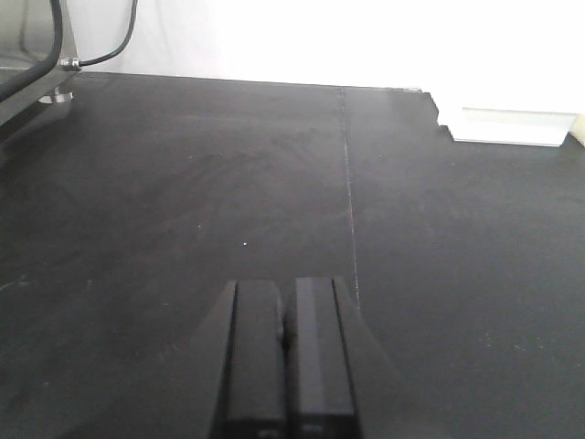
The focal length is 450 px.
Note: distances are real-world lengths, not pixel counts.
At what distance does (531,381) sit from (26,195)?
1.477ft

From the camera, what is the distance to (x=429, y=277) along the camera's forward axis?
0.357m

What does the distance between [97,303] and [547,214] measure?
41.0cm

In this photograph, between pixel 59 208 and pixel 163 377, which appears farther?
pixel 59 208

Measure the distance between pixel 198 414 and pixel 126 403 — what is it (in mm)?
12

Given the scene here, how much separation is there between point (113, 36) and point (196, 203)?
0.447 metres

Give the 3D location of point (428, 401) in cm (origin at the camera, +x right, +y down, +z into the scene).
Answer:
(8.5, 11.8, 26.7)

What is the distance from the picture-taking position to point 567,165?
0.525 m

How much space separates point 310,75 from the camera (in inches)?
29.73

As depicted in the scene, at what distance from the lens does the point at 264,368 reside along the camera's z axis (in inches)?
3.19

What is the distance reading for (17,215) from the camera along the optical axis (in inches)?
16.19

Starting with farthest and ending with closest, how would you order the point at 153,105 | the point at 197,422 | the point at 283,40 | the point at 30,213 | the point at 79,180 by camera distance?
the point at 283,40, the point at 153,105, the point at 79,180, the point at 30,213, the point at 197,422

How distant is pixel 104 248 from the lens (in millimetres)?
375

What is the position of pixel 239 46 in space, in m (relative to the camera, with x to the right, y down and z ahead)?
(-0.075, -0.254, 0.740)

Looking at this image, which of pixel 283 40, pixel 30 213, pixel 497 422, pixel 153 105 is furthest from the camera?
pixel 283 40

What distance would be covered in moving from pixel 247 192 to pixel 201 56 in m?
0.392

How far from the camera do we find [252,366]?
8.2cm

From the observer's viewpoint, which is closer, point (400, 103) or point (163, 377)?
point (163, 377)

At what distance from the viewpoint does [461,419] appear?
257mm

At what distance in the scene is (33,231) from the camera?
39.2 cm

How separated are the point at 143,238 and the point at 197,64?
1.503 ft

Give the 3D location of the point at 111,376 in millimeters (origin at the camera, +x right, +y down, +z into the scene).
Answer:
(-105, 107, 274)
